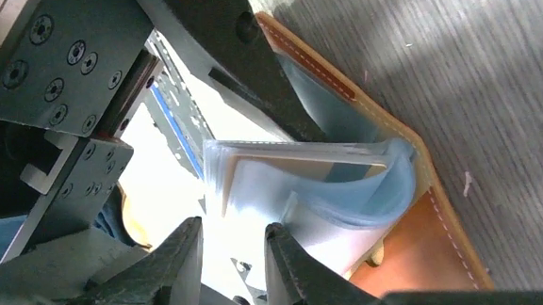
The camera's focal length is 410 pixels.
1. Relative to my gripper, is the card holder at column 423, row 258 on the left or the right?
right
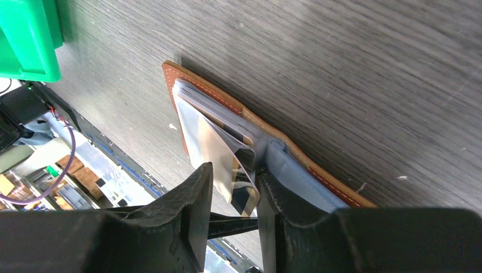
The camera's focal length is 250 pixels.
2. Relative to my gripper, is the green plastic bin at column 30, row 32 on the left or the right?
left
